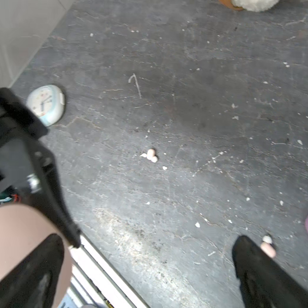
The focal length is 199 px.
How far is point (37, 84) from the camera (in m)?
0.58
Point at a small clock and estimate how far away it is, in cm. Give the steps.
Position in the image: (45, 104)
Edges: (36, 88), (61, 117)
Span in pixels = √((61 - 36)² + (117 - 88)²) = 38 px
Physical span ≈ 10.2 cm
Depth = focal length × physical span / span in pixels = 199 × 10.2 / 38 = 53.4 cm
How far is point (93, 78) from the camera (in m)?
0.53
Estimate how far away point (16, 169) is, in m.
0.12
